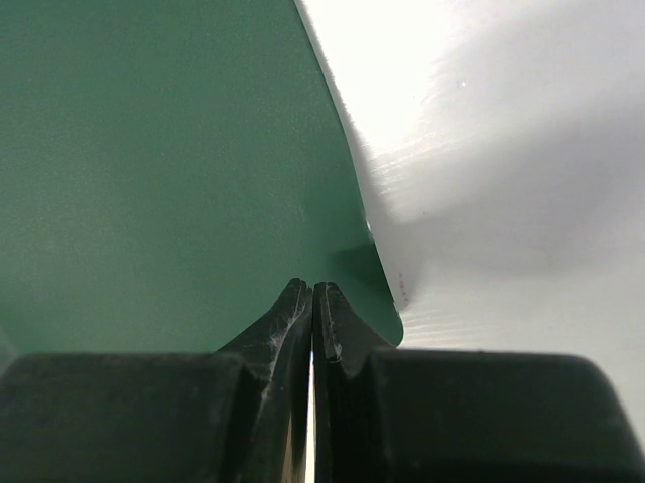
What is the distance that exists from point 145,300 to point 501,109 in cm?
19.3

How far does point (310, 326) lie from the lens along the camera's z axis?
11.0 cm

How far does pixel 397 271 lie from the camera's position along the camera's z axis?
17.0 centimetres

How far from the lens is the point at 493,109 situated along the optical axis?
0.136m

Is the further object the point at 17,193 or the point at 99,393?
the point at 17,193

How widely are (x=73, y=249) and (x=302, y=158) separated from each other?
142 mm

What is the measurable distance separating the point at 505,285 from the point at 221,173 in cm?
13.1

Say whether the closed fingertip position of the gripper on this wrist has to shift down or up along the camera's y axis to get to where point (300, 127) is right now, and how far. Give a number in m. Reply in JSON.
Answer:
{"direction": "up", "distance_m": 0.067}

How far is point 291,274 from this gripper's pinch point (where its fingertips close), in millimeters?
41

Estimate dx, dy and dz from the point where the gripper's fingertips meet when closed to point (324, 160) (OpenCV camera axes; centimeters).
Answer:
(0.2, -5.3, 1.5)

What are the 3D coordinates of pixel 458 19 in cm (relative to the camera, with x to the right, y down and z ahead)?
(4.3, -7.4, 12.9)

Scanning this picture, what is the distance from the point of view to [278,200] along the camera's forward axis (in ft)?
0.580

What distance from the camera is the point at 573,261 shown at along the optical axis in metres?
0.150

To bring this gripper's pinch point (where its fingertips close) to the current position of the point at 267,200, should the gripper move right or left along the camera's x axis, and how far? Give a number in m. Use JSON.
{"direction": "left", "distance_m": 0.023}

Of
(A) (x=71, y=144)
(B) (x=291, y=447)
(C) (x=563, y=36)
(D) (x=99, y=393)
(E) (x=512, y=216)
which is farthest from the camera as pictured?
(A) (x=71, y=144)

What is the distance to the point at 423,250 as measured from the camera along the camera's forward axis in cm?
16.3

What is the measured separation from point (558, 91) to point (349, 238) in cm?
9.2

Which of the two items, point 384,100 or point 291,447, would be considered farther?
point 384,100

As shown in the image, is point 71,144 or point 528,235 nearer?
point 528,235

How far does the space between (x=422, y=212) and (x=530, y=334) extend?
6.9 cm

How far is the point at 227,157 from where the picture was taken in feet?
0.575

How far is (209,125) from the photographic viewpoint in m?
0.172

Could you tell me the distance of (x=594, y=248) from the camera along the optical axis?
14.6 centimetres

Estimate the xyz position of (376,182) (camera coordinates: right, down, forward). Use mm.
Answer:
(20, -25, 158)

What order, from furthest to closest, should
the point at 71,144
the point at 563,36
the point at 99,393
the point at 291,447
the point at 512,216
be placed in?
the point at 71,144
the point at 512,216
the point at 563,36
the point at 291,447
the point at 99,393

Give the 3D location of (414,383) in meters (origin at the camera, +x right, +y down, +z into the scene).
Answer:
(0.007, 0.011, 0.032)

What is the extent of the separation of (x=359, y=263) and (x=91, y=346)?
0.172m
